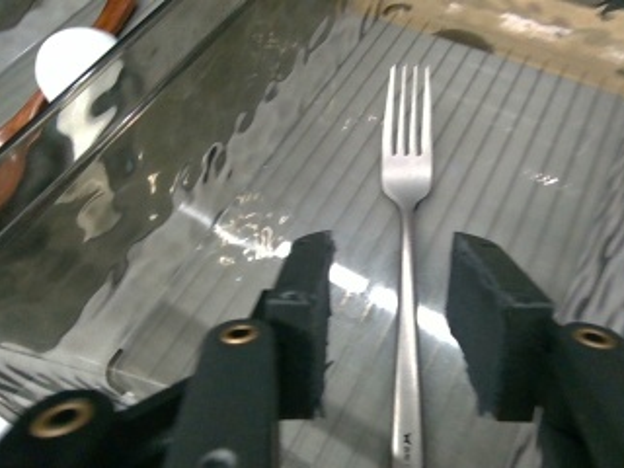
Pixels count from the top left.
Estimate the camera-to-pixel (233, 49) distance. 0.157 metres.
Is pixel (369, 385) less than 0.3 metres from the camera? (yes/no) Yes.
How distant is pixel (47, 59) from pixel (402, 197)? 0.197 metres.
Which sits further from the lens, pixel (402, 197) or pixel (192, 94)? Pixel (402, 197).
